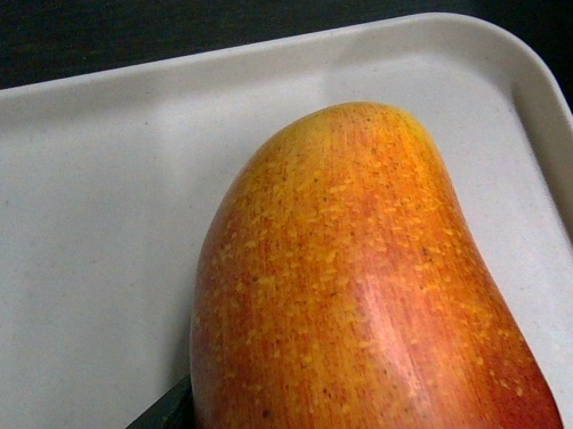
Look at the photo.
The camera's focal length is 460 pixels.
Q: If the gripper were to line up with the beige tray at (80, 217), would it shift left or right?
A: Left.
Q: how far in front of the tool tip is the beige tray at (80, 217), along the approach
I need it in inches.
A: 1.6 inches.
